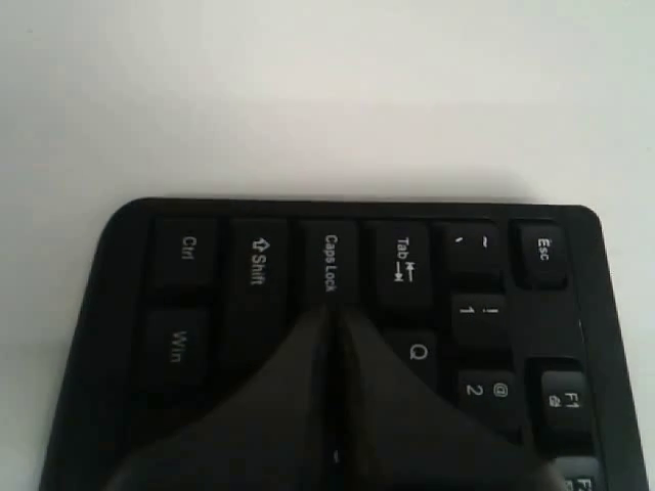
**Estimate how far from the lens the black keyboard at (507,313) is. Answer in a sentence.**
Relative to the camera, the black keyboard at (507,313) sits at a depth of 12.9 cm.

